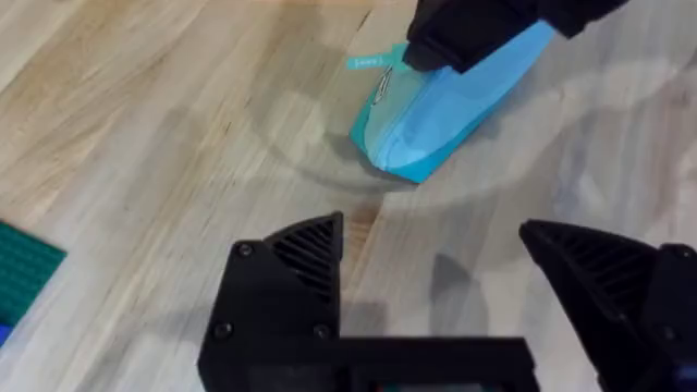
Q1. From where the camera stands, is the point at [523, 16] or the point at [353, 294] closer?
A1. The nearer one is the point at [523, 16].

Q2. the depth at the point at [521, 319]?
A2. Roughly 0.320 meters from the viewpoint.

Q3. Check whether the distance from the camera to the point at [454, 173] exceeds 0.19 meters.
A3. Yes.

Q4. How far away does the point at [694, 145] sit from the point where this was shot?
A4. The point at [694, 145] sits about 0.409 meters away.

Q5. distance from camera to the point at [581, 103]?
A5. It's 0.404 meters away.

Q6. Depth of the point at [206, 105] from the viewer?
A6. The depth is 0.341 meters.

